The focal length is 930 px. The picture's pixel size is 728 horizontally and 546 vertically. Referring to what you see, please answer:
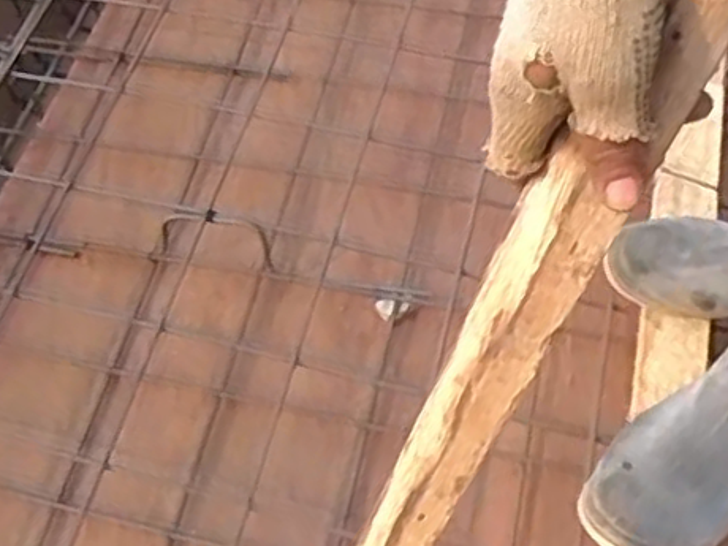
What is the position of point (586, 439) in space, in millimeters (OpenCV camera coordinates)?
(215, 162, 929)

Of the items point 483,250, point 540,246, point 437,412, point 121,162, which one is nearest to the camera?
point 540,246

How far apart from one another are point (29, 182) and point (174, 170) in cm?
18.6

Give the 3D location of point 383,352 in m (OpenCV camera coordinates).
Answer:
(0.020, 0.088, 1.034)

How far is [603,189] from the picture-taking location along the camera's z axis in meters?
0.444

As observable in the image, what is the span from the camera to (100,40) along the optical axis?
51.76 inches

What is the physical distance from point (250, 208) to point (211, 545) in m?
0.422

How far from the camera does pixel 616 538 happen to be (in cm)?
77.3

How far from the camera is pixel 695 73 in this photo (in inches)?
16.97

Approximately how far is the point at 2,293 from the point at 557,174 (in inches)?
30.05

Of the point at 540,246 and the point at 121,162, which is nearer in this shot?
the point at 540,246

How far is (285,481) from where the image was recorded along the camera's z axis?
0.928 metres

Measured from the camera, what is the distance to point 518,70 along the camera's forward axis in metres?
0.432

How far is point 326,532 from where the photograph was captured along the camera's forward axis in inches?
36.26

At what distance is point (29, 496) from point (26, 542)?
0.047 m

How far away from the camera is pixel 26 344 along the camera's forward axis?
39.94 inches

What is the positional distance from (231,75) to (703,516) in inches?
31.54

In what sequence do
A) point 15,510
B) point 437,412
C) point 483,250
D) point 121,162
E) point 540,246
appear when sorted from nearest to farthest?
point 540,246 < point 437,412 < point 15,510 < point 483,250 < point 121,162

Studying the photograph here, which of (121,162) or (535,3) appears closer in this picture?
(535,3)

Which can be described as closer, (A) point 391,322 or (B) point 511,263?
(B) point 511,263

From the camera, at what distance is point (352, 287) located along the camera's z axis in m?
1.070

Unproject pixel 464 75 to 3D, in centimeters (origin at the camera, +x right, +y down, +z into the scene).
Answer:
(13.3, -26.5, 126.3)

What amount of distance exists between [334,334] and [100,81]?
514 millimetres
